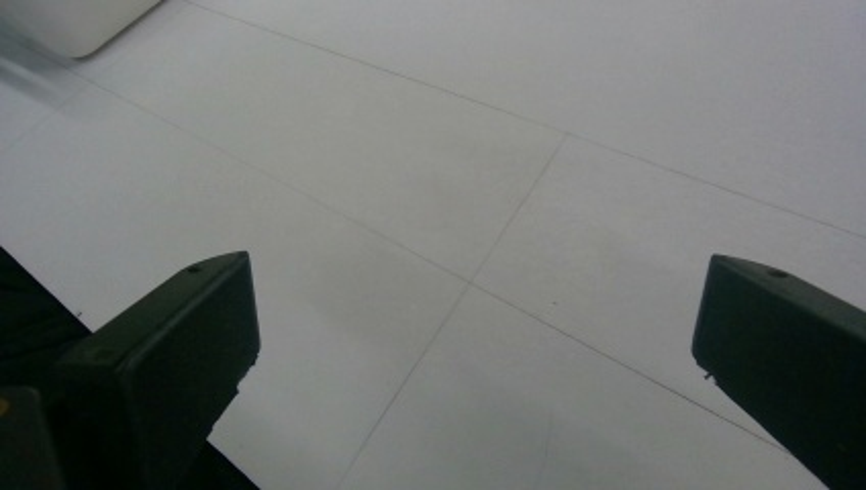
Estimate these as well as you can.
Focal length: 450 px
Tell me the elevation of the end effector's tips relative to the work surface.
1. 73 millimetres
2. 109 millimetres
1. 73 millimetres
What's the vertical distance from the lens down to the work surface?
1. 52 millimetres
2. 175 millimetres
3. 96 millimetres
2. 175 millimetres
